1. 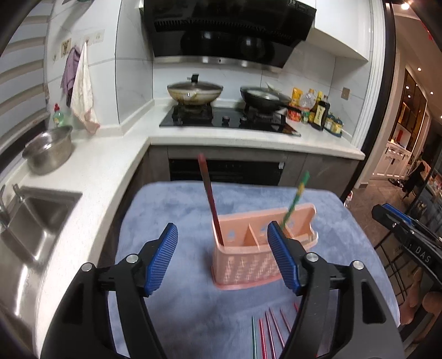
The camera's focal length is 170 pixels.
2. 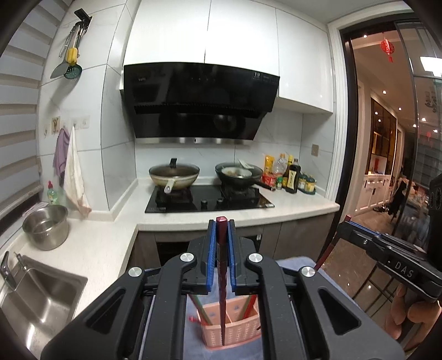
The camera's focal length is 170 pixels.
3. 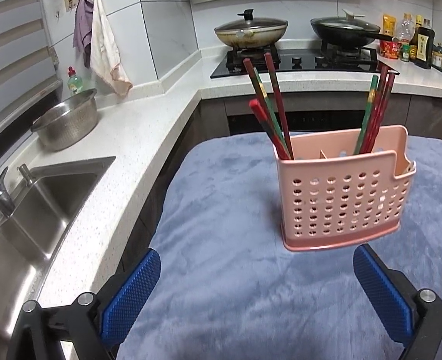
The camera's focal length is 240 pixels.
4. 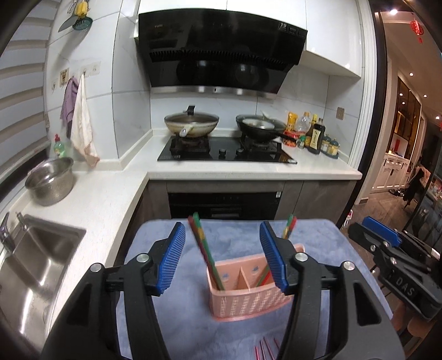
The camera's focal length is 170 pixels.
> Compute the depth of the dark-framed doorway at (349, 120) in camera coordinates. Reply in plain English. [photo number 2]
It's roughly 36.4 inches from the lens.
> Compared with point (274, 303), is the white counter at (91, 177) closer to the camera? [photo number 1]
no
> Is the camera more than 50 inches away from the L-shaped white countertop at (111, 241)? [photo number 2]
no
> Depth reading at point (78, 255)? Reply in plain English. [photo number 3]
Somewhere near 12.4 inches.
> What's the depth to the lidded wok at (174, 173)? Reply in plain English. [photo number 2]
38.2 inches, roughly.
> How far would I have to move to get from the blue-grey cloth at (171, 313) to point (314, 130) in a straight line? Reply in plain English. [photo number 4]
Approximately 50.5 inches.
